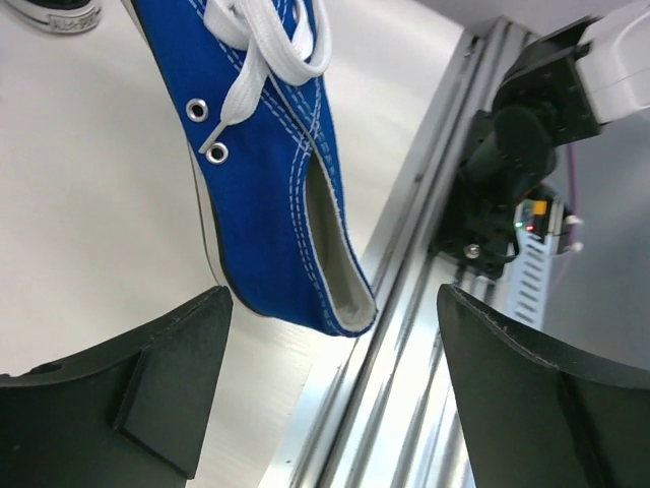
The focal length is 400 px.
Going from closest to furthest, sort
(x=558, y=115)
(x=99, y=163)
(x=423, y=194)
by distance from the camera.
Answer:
1. (x=558, y=115)
2. (x=99, y=163)
3. (x=423, y=194)

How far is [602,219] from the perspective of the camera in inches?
16.77

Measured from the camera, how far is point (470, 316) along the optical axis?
0.112 meters

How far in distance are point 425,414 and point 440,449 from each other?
0.083 feet

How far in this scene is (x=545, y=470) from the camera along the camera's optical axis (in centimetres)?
7.4

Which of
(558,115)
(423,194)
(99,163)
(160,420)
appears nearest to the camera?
(160,420)

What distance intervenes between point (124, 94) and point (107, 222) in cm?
12.6

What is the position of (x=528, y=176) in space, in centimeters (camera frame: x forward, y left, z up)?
(32.7, -16.5, 5.7)

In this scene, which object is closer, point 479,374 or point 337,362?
point 479,374

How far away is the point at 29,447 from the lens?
0.057 metres

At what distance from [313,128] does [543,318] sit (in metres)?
0.302

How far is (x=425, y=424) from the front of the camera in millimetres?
286

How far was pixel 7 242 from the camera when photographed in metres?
0.269

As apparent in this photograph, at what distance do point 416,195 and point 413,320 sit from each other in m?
0.124

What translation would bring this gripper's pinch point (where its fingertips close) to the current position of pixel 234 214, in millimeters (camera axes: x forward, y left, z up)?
(13, 40, 32)

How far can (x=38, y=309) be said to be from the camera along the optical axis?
0.256 meters

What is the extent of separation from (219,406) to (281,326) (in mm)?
67

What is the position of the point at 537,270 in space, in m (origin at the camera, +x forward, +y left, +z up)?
(0.372, -0.196, -0.025)

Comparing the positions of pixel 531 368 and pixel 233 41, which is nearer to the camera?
pixel 531 368

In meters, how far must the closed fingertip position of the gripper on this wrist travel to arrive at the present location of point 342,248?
0.022

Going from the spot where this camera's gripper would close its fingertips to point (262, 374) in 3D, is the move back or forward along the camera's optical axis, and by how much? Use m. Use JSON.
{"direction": "forward", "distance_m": 0.126}

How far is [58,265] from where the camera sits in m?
0.271

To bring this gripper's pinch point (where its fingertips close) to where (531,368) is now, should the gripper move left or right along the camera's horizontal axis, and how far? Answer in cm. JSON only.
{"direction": "right", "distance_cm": 3.9}

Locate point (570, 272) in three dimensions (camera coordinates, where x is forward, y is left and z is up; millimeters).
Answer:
(382, -233, -28)

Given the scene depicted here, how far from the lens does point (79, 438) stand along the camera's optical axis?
0.207 feet

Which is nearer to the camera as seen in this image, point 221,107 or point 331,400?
point 221,107

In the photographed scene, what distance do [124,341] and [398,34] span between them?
49.5 cm
